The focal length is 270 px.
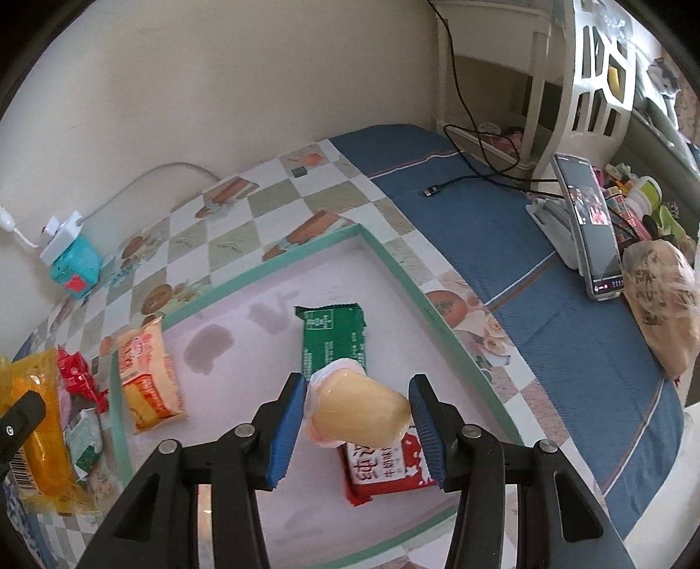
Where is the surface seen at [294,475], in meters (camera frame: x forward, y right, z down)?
(0.160, -0.042, 0.117)

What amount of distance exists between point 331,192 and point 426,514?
34.3 centimetres

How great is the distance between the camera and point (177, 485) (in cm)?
5.1

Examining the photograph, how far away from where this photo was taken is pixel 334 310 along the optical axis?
0.195 meters

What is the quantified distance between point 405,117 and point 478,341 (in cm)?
47.4

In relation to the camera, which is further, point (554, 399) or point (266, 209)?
point (266, 209)

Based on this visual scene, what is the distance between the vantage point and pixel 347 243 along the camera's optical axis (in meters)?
0.247

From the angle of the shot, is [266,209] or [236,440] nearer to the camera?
[236,440]

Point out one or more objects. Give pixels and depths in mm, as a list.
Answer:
- stand (552, 227): 253 mm
- orange packet (147, 381): 164 mm
- green packet (335, 344): 181 mm
- pale yellow jelly cup (357, 405): 113 mm
- tray (394, 272): 219 mm

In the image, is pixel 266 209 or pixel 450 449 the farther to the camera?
pixel 266 209

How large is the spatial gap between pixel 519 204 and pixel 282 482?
1.287ft

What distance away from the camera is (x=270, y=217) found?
304mm

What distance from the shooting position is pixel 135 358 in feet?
0.555

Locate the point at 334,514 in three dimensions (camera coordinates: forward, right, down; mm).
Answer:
(143, -13, 140)

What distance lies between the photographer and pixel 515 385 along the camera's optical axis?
0.177 metres

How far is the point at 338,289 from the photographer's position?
0.776ft

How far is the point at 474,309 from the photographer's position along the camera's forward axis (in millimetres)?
215

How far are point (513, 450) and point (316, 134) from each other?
50.3cm
